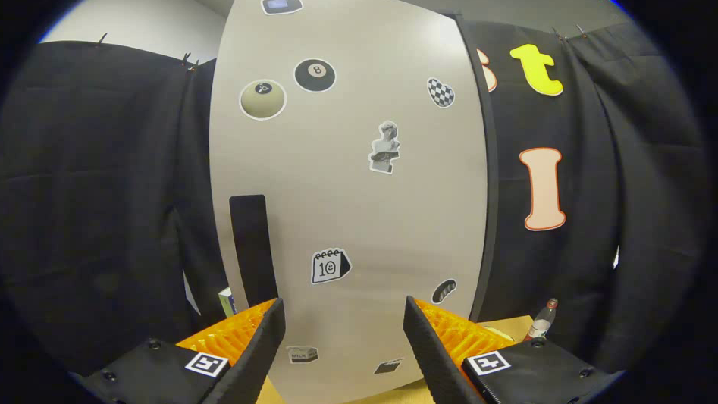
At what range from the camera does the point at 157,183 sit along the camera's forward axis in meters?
0.644

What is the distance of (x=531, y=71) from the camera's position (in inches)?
25.22

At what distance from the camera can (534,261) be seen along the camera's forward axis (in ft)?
2.288

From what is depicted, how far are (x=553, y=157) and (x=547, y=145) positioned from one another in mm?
52

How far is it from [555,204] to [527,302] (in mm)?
430

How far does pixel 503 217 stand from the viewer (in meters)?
0.721

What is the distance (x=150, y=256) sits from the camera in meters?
0.604

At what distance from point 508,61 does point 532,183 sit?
0.534 meters

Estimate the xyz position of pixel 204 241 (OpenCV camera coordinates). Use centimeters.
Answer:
(-52.6, 15.3, 72.3)

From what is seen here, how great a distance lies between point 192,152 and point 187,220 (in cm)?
27.2

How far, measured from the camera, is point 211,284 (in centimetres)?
73.0

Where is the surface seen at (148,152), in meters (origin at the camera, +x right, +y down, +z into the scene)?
(-0.721, -0.200, 0.610)

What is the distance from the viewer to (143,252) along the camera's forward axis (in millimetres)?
584

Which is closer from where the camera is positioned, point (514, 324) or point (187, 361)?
point (187, 361)

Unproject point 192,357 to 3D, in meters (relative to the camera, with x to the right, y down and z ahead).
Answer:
(-0.063, 0.068, 0.059)

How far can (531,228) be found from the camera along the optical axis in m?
0.696

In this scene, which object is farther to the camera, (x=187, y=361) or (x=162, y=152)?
(x=162, y=152)

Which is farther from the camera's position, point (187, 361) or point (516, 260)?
point (516, 260)

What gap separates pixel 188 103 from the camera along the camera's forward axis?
0.704m

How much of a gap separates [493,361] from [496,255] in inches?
31.51

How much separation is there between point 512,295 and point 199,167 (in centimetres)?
121.8
